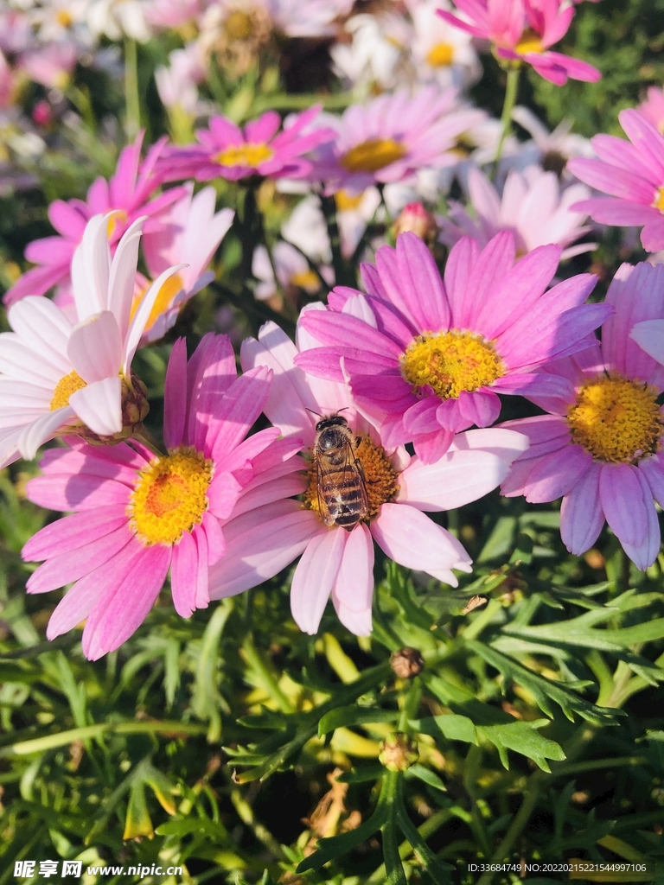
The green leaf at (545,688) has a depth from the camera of 12 centimetres.
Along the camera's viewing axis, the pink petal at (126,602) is 11 centimetres out.
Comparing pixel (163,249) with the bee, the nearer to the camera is the bee.
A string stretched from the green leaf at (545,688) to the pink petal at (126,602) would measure 6 centimetres.
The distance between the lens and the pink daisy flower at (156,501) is 12 centimetres.
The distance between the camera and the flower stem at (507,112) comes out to 16 centimetres.
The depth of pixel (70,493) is 12 centimetres.
